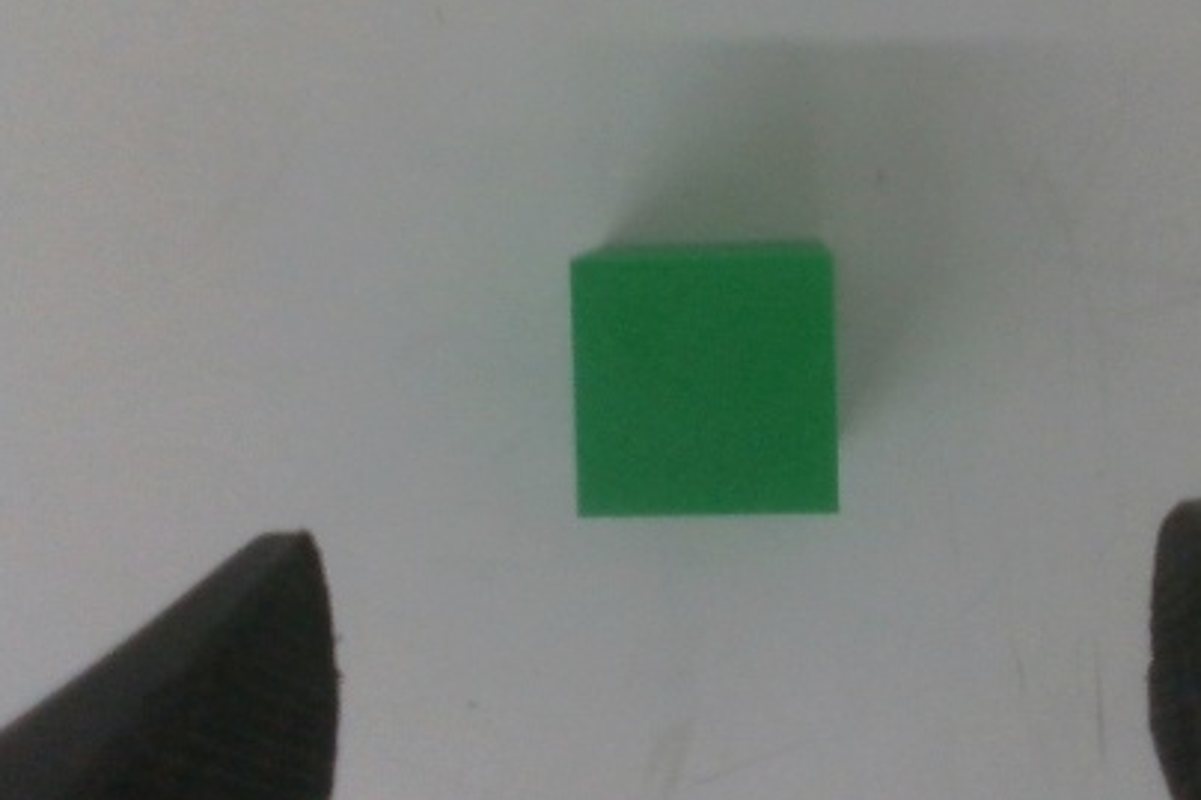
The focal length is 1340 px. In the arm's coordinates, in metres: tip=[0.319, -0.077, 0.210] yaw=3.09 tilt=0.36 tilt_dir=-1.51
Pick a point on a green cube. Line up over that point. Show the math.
Green cube: pixel (709, 376)
Where the gripper would land: (774, 422)
Error right in the picture ~ -0.012 m
Error up in the picture ~ 0.009 m
Picture right, in the arm's axes = (cos(yaw), sin(yaw)) = (cos(3.09), sin(3.09)) = (-0.999, 0.052)
Picture up, in the arm's axes = (-sin(yaw), cos(yaw)) = (-0.052, -0.999)
Move = error right * picture right + error up * picture up = -0.012 * (-0.999, 0.052) + 0.009 * (-0.052, -0.999) = (0.012, -0.010) m
Target = tip + move = (0.319, -0.077) + (0.012, -0.010) = (0.331, -0.087) m
Length of the move = sqrt(0.012**2 + (-0.010)**2) = 0.016 m
Lined up before moving (within 0.02 m)? 0.016 < 0.02, so yes
